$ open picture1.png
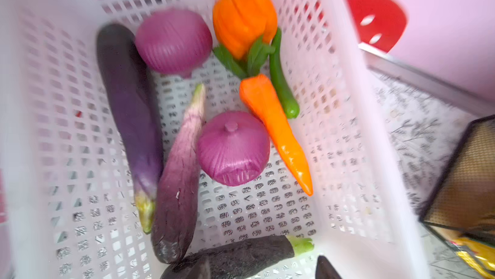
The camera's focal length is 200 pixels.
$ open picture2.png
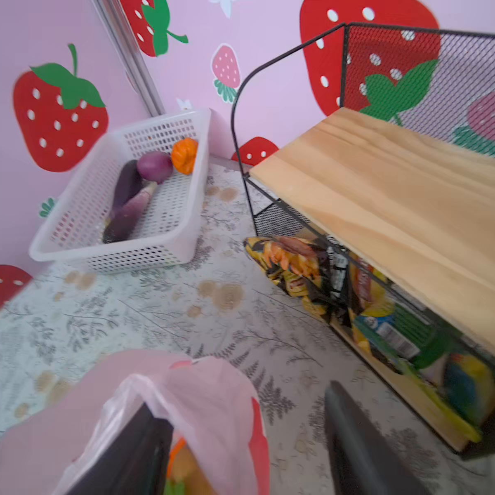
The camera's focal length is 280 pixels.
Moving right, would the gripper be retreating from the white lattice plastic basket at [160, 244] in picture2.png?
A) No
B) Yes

B

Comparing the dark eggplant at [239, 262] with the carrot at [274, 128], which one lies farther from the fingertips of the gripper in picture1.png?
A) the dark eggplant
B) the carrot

B

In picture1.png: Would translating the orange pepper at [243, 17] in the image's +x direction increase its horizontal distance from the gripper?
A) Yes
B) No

B

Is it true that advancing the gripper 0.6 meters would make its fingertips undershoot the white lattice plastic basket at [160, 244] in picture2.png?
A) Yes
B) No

B

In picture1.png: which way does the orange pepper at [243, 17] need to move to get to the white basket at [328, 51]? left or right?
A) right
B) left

A

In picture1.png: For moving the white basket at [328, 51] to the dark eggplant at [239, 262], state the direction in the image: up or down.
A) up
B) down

B

